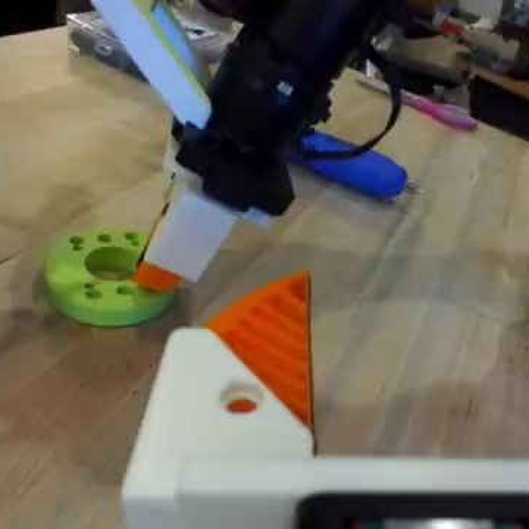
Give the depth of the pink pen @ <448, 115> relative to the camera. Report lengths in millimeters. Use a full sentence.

The image puts the pink pen @ <448, 115> at a depth of 856 millimeters.

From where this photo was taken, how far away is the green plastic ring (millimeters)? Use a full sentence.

The z-distance from the camera to the green plastic ring is 361 millimeters.

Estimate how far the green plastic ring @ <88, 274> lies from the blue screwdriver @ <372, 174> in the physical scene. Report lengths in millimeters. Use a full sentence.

distance from the blue screwdriver @ <372, 174> to the green plastic ring @ <88, 274> is roughly 319 millimeters

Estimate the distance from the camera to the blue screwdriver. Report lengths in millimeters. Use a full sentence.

From where the picture was taken, the blue screwdriver is about 571 millimeters away.

